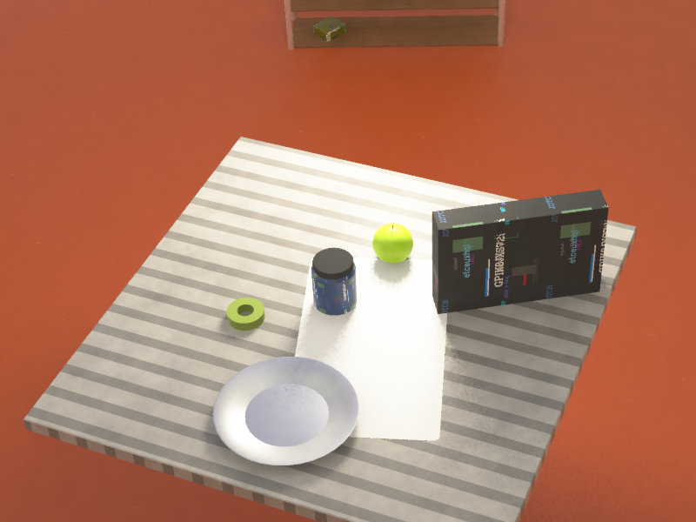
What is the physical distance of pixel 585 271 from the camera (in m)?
2.692

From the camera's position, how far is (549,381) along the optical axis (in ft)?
8.421

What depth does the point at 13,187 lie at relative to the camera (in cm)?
419.0

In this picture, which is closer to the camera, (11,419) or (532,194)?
(11,419)

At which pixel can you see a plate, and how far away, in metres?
(286, 411), 2.532 metres

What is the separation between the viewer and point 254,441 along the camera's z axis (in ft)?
8.132

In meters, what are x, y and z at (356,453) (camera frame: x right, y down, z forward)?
(0.014, 0.328, 2.459)

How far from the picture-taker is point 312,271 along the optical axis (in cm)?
267.5

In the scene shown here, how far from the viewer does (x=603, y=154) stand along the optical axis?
420.0 cm

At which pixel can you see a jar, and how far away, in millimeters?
(334,281), 2651 millimeters

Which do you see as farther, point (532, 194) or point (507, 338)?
point (532, 194)

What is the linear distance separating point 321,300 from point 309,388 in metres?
0.195

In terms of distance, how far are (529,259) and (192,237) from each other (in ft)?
2.265

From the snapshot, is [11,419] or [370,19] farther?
[370,19]

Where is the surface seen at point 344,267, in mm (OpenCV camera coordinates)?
(-6, 12, 2652)

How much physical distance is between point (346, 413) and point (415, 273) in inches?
15.49

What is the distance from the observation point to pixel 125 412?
2.549 m

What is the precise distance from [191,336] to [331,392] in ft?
1.006

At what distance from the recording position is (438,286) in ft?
8.716
